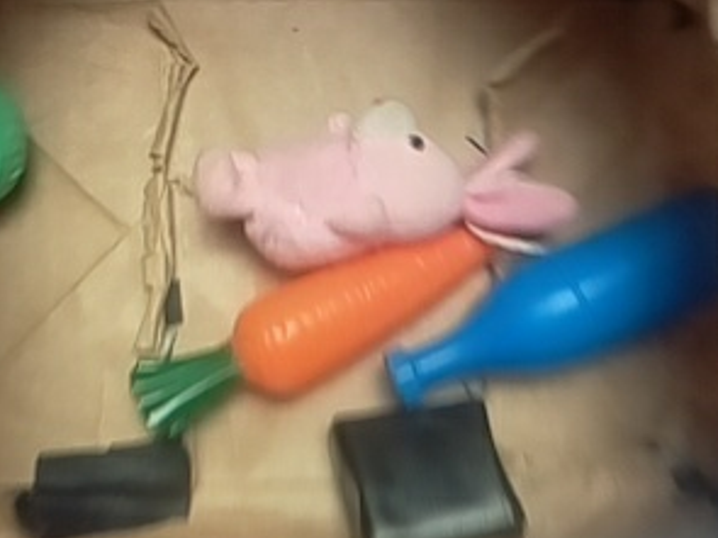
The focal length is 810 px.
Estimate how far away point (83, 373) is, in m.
0.248
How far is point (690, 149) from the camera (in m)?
0.239
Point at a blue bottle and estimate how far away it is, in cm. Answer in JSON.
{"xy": [582, 305], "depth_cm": 22.5}
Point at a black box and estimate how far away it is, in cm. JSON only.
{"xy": [424, 478], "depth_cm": 22.8}
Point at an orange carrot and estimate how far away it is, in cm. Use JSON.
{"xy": [339, 317], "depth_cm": 23.4}
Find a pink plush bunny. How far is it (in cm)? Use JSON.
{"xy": [363, 193], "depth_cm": 21.8}
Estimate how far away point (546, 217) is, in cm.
22.8
